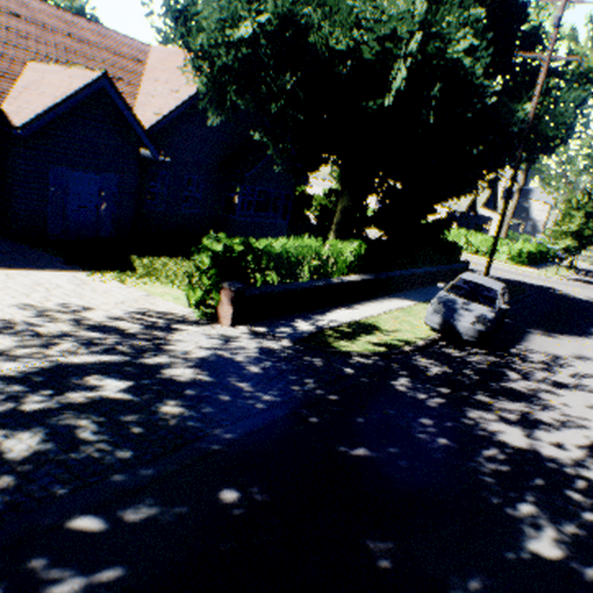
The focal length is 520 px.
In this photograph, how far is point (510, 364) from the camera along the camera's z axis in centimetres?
1336

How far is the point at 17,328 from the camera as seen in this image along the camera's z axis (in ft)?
32.5

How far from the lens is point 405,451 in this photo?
764 centimetres

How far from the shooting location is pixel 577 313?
2393cm

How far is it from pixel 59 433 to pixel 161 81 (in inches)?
798

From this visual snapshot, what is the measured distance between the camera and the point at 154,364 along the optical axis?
9245mm

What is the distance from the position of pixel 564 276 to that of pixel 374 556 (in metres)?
41.7

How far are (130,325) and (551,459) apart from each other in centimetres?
844

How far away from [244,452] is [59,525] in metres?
2.40

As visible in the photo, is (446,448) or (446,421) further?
(446,421)

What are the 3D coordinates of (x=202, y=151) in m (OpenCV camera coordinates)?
(-3.98, -6.23, 23.99)

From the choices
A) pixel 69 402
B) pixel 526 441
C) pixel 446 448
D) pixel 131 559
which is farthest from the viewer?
pixel 526 441

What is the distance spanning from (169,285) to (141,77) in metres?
13.3

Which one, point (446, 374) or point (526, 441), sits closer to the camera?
point (526, 441)

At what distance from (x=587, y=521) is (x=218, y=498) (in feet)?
16.1

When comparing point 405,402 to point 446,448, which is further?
point 405,402

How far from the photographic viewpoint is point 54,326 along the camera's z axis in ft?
33.9

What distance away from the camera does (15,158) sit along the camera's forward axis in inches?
669

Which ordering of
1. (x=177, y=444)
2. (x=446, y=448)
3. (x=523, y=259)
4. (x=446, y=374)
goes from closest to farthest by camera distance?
(x=177, y=444), (x=446, y=448), (x=446, y=374), (x=523, y=259)

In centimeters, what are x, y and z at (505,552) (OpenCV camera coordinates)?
(242, 297, 565)

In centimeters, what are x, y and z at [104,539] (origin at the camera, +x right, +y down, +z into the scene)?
(-180, 232, 500)

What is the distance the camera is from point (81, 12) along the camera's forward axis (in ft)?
273

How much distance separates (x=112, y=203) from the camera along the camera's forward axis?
20.8 m
